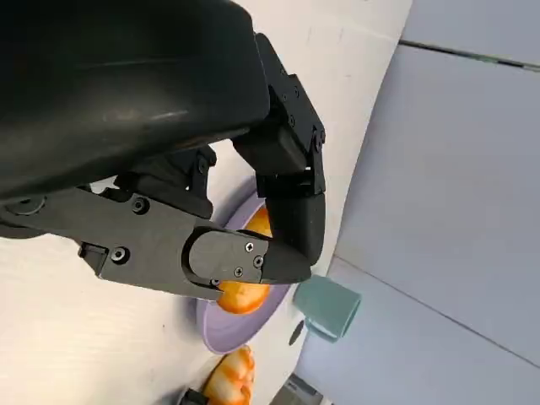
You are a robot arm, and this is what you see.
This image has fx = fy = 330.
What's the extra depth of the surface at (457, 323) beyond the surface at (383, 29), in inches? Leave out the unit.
5.0
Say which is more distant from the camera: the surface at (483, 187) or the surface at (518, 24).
surface at (483, 187)
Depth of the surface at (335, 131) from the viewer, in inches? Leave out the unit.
16.5
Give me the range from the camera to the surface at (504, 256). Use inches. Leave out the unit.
18.7
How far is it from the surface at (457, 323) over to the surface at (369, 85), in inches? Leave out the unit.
16.1
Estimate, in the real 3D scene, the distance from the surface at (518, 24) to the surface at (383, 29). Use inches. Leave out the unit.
6.4
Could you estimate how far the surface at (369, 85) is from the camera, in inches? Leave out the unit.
18.3
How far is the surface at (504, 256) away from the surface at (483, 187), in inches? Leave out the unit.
4.2
